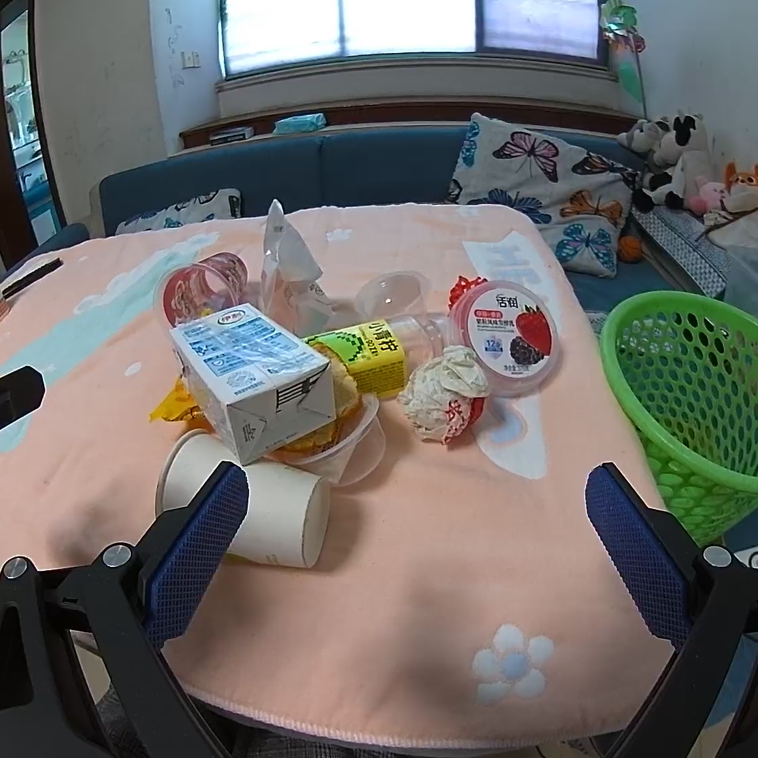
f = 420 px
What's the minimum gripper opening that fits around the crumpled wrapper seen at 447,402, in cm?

about 5.8 centimetres

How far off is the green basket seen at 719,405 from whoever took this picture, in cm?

about 43.1 centimetres

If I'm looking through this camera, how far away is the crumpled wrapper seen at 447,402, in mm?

about 265 millimetres

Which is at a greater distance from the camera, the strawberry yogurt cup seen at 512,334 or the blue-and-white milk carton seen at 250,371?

the strawberry yogurt cup

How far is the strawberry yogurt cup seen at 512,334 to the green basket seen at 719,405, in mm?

about 346 millimetres

